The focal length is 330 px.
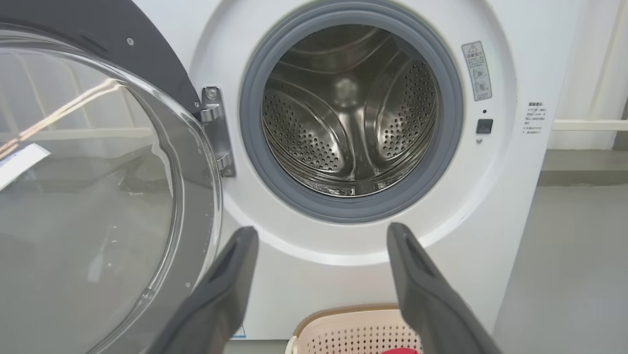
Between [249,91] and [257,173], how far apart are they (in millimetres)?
133

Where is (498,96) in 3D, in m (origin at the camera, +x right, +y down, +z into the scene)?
(0.275, -0.120, 0.473)

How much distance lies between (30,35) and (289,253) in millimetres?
448

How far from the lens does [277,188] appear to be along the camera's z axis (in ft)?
1.842

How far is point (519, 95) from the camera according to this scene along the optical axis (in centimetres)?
45.4

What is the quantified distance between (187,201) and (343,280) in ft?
1.096

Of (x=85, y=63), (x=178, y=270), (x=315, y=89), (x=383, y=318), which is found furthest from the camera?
(x=315, y=89)

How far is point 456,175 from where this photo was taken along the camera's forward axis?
20.75 inches

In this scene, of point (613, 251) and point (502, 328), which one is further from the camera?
point (613, 251)

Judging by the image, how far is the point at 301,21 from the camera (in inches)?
17.97

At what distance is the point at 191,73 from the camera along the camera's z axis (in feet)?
1.570

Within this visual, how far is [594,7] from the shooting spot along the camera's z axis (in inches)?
49.78

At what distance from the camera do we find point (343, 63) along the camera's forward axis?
79.8 centimetres

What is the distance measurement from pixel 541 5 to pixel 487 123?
6.47 inches

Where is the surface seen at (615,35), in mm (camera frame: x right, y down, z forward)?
(1205, -570, 1220)

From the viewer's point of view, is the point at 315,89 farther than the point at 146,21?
Yes

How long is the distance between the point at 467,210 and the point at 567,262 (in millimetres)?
629

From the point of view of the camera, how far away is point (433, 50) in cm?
45.7

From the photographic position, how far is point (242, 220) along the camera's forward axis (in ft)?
1.877

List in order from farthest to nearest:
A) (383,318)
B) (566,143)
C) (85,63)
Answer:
1. (566,143)
2. (383,318)
3. (85,63)

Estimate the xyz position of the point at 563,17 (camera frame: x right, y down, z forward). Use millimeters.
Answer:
(329, -212, 413)

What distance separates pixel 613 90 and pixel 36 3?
2012 mm

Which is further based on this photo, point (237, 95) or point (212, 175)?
point (237, 95)
